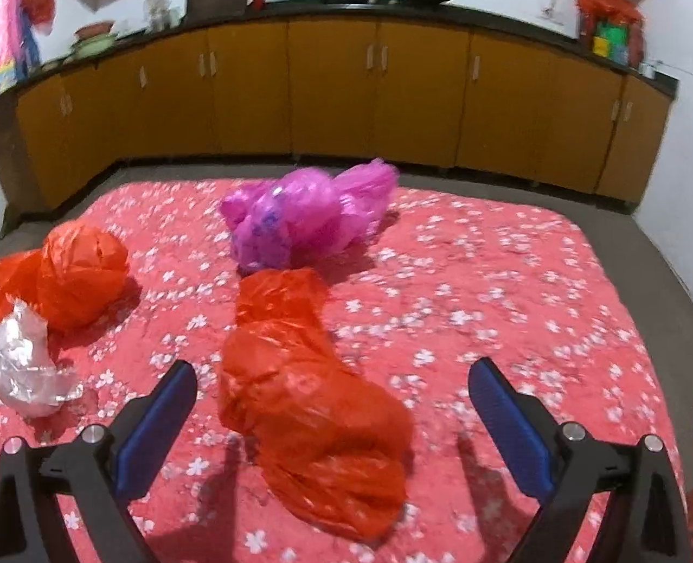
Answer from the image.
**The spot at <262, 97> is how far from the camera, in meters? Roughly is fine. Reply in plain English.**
The spot at <262, 97> lies at roughly 1.29 meters from the camera.

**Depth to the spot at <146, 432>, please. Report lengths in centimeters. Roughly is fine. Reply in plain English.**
The spot at <146, 432> has a depth from the camera of 7 centimeters.

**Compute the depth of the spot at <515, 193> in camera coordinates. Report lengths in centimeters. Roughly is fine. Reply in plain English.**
The range from the camera to the spot at <515, 193> is 139 centimeters.

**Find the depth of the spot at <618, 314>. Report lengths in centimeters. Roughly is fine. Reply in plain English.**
From where the picture was taken, the spot at <618, 314> is about 19 centimeters away.

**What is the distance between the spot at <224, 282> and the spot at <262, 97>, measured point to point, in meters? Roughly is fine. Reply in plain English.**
A straight line from the spot at <224, 282> to the spot at <262, 97> would be 1.39 meters long.

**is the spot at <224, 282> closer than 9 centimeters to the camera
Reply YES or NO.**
NO.

